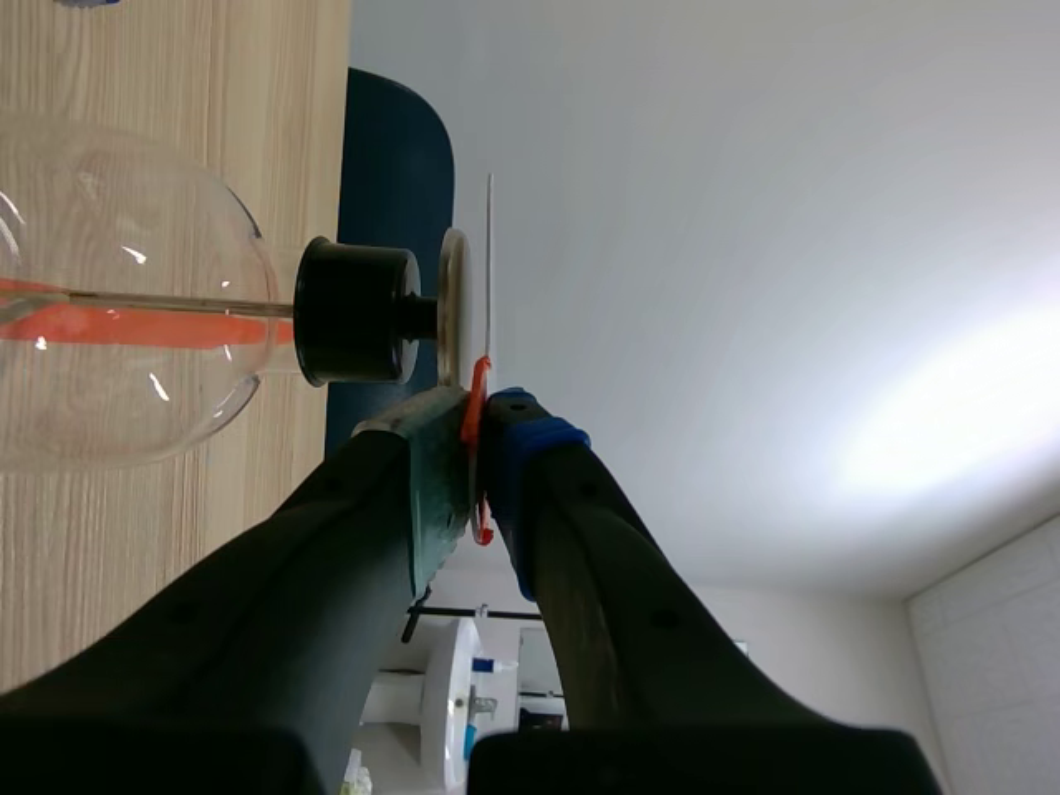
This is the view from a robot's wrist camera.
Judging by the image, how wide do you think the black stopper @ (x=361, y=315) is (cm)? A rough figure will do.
about 3 centimeters
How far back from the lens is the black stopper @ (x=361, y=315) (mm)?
about 153 millimeters
